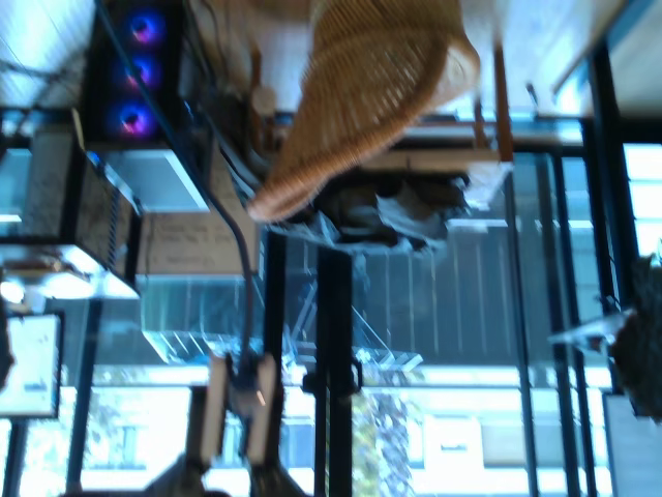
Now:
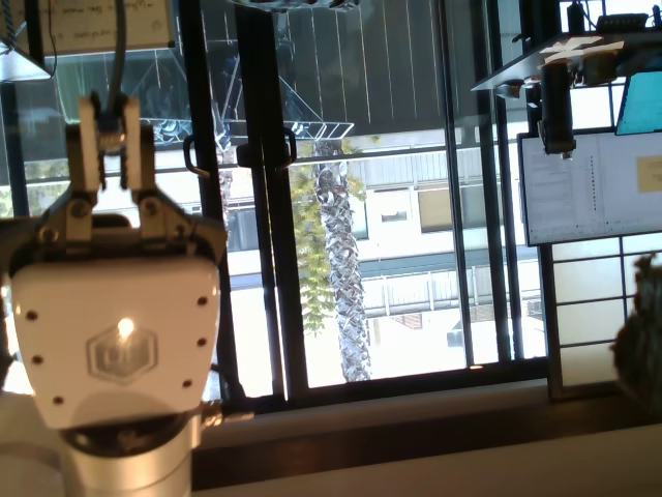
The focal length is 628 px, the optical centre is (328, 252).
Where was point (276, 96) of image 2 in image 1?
[347, 326]
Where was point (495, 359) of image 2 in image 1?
out of view
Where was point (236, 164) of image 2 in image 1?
[298, 385]
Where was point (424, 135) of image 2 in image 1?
[494, 372]
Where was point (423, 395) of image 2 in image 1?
out of view
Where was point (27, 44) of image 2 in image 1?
[124, 264]
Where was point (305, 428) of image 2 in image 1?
out of view
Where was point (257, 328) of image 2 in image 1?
out of view
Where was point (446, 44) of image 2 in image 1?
[518, 287]
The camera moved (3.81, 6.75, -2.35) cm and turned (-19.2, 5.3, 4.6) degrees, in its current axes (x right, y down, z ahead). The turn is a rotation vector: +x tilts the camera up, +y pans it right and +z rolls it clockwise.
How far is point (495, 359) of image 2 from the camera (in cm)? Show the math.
In image 1: out of view, so can't triangulate
Depth by eye ≈ 274.6 cm
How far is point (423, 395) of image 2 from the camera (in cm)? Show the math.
In image 1: out of view, so can't triangulate
Depth by eye ≈ 267.1 cm
